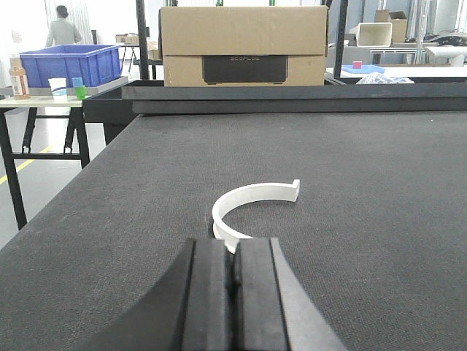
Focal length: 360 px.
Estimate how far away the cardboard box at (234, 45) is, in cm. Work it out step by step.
Real size ~ 47.0 cm
Edge pixels: (159, 46), (325, 45)
Size in pixels = sqrt((325 - 159)**2 + (46 - 45)**2) = 166 px
Distance from the camera = focal length * real size / size in pixels = 360 * 47.0 / 166 = 101.9 cm
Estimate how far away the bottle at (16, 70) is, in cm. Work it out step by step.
Real size ~ 18.5 cm
Edge pixels: (14, 55), (22, 99)
Size in pixels = sqrt((22 - 14)**2 + (99 - 55)**2) = 45 px
Distance from the camera = focal length * real size / size in pixels = 360 * 18.5 / 45 = 148.0 cm
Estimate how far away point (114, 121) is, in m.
1.47
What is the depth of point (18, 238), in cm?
43.9
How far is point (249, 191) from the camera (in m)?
0.51
